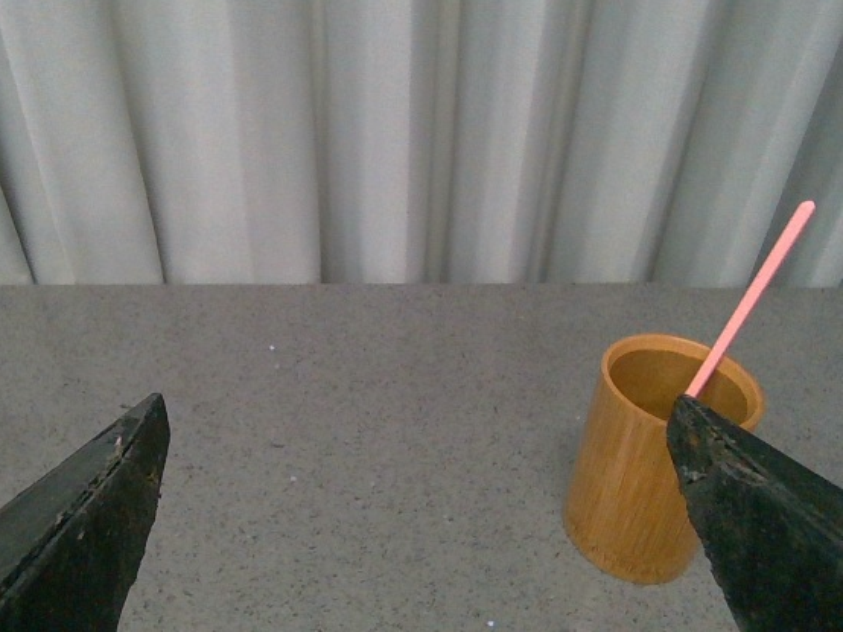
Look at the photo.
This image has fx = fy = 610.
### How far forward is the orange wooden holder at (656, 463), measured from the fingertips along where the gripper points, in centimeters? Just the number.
14.7

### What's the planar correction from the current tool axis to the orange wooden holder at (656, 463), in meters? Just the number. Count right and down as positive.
[0.148, 0.174]

